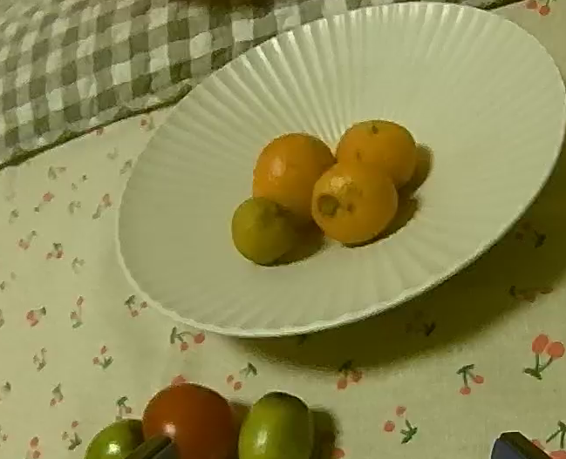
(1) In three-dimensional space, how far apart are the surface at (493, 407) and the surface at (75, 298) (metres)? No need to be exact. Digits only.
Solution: 0.23
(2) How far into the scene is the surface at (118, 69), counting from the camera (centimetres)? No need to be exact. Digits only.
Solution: 43
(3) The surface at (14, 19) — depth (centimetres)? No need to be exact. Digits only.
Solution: 52
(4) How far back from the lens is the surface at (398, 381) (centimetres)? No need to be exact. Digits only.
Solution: 23
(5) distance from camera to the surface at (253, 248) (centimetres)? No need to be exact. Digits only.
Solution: 27
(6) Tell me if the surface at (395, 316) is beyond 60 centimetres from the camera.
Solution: Nope.
